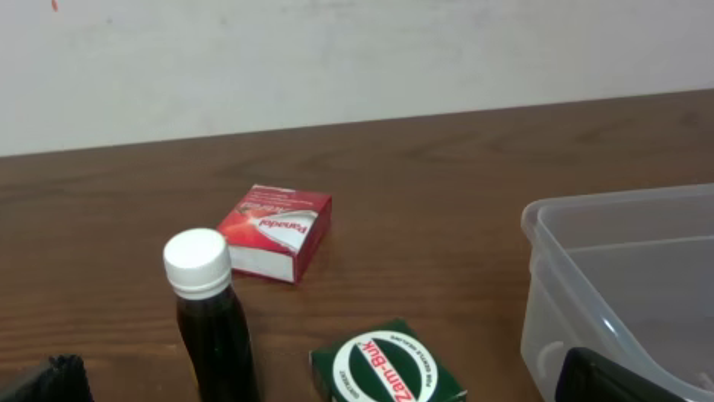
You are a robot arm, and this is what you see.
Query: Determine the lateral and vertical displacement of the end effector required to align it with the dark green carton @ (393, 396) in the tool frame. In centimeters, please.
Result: 4.2 to the right, then 12.7 down
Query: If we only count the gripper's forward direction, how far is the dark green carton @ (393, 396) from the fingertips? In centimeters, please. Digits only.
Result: 11.1
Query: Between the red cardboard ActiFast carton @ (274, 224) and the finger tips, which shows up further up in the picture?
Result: the red cardboard ActiFast carton @ (274, 224)
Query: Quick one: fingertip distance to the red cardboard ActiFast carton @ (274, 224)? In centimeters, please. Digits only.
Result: 28.4
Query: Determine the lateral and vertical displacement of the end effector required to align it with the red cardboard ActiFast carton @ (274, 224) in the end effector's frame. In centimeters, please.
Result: 2.9 to the left, then 10.9 down
